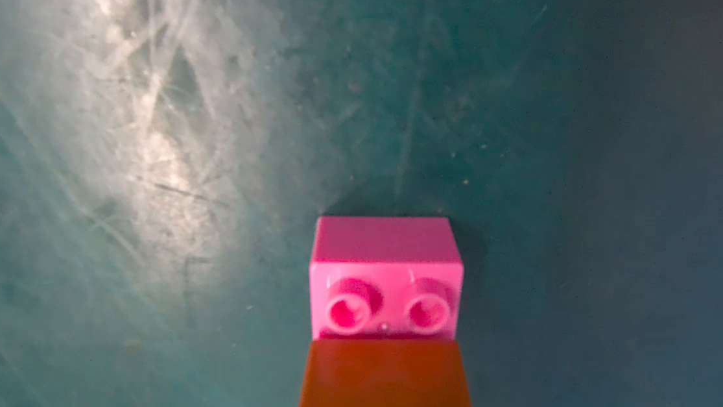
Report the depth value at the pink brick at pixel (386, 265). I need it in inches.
About 3.4 in.
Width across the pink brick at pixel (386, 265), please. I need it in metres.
It measures about 0.031 m.
